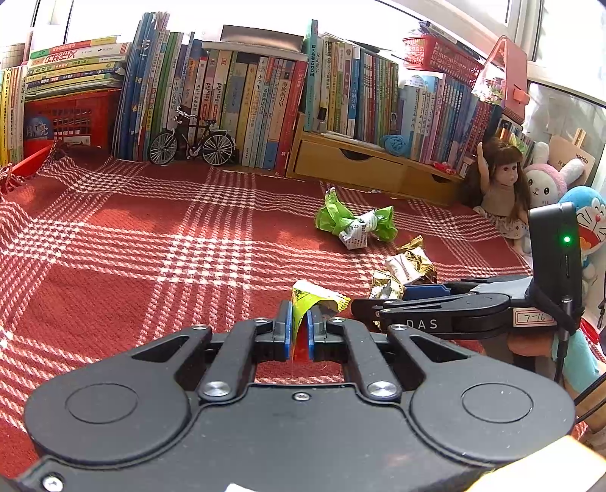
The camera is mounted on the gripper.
Which is more close to camera, the yellow-green wrapper at x=316, y=301 or the spot at x=159, y=64?
The yellow-green wrapper at x=316, y=301, by the look of it.

From where this photo was taken, how far away is the red plaid cloth at x=152, y=246?
Maybe 25.4 cm.

How far from the camera would you say the spot at x=108, y=167 is?
That's 38.7 cm.

how far away is the spot at x=512, y=206 from the camera in this shot
I'd estimate 53.6 cm.

Which one's further back, the spot at x=444, y=150 or the spot at x=287, y=226?
The spot at x=444, y=150 lies farther out.

Which is closer to the camera if you compare the spot at x=213, y=187 and the spot at x=296, y=95?
the spot at x=213, y=187

